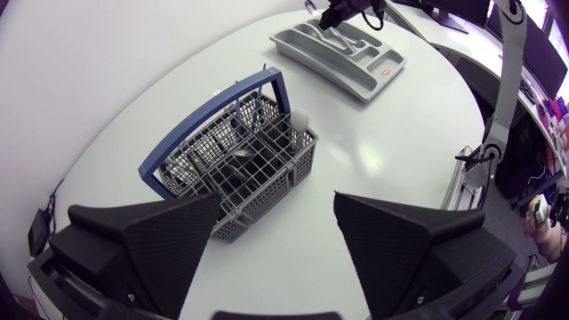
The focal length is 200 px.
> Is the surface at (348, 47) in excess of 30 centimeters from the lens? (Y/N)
Y
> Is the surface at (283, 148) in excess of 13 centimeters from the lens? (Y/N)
Y
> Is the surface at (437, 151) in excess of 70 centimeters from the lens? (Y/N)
N
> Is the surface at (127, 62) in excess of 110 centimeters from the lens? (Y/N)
N
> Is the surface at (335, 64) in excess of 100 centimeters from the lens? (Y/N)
N
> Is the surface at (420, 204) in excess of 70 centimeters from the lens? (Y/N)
N
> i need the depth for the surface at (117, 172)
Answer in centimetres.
about 43.2 centimeters
